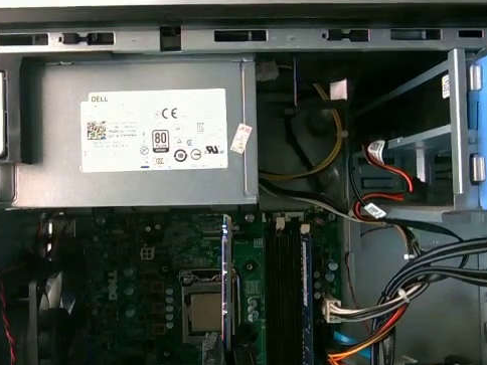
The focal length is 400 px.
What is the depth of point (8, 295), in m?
0.21
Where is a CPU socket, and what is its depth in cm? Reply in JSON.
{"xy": [204, 312], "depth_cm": 34.8}
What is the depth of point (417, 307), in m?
0.38
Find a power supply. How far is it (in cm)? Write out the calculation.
Pixel: (139, 134)
Endpoints: (32, 133), (256, 130)
Apparent span = √((256 - 32)² + (133 - 130)²) = 224 px
True span ≈ 11.9 cm
Depth = focal length × true span / apparent span = 400 × 11.9 / 224 = 21.2 cm
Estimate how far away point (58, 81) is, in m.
0.21
